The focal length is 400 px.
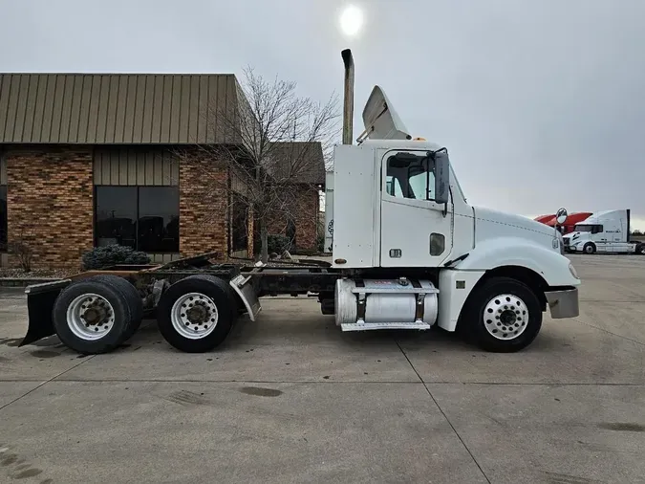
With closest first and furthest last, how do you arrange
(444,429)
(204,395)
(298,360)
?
(444,429), (204,395), (298,360)

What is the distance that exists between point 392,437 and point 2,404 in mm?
3678

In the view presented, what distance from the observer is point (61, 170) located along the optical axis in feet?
42.6

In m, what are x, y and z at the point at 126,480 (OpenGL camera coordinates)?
(-1.31, -1.59, -2.70)

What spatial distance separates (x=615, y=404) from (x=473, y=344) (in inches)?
74.8

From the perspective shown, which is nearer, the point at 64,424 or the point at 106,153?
the point at 64,424

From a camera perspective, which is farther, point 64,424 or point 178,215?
point 178,215

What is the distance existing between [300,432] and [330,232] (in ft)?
10.3

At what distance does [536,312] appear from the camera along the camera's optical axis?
549 centimetres

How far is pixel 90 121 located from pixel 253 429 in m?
12.2

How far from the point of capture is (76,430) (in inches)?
133

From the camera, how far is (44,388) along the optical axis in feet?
13.9

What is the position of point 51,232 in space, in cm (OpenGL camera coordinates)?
(-877, 29, -1307)

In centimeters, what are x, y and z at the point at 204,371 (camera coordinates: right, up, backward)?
(-139, -153, -479)

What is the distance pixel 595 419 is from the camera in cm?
363

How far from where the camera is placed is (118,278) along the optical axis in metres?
5.61

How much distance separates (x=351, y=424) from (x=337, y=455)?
1.64ft

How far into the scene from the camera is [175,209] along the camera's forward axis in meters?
13.3

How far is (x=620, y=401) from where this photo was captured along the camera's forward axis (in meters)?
4.02

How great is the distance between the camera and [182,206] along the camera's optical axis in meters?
13.0

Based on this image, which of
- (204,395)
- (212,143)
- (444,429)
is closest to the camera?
(444,429)

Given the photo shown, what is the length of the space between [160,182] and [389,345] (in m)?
10.2

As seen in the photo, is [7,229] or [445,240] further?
[7,229]
